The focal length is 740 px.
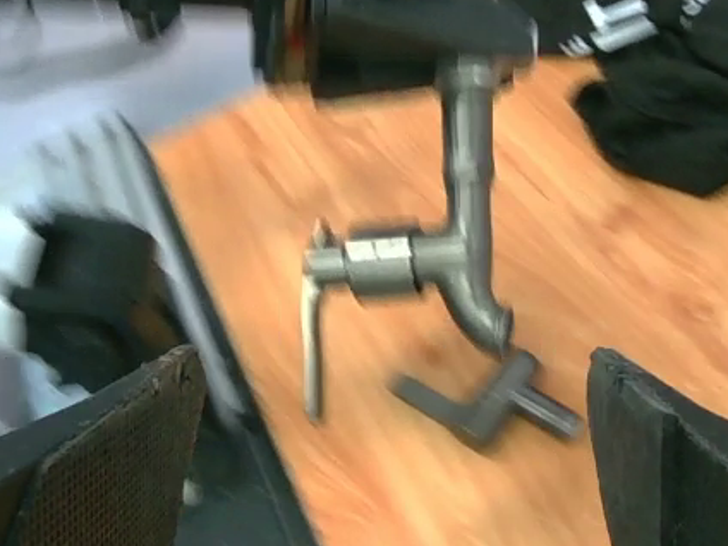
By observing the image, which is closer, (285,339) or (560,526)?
(560,526)

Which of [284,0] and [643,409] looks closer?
[643,409]

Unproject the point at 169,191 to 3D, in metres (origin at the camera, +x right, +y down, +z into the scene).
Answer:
(-0.166, -0.070, 0.652)

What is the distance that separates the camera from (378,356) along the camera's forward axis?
0.50 metres

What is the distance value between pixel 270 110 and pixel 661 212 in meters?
0.36

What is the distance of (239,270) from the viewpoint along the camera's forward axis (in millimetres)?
576

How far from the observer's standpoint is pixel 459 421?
427 mm

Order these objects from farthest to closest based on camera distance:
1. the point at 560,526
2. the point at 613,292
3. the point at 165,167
the point at 165,167 > the point at 613,292 > the point at 560,526

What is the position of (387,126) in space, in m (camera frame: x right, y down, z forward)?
(0.021, -0.125, 0.633)

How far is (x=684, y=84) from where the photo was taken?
0.53 metres

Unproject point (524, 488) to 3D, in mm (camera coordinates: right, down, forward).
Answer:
(93, 125, 421)

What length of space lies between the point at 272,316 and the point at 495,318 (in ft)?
1.01

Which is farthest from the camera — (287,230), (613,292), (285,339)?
(287,230)

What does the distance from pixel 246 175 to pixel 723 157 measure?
37.8cm

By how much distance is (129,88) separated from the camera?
0.71 m

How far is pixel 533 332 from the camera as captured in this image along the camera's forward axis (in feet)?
1.57

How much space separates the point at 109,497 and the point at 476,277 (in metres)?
0.17

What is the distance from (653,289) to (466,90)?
268mm

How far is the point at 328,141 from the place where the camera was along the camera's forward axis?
2.096ft

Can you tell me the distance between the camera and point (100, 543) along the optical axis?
108 mm

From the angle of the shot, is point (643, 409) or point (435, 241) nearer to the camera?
point (643, 409)

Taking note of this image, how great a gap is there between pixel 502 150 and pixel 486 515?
0.955 ft

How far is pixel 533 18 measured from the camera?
0.64 meters
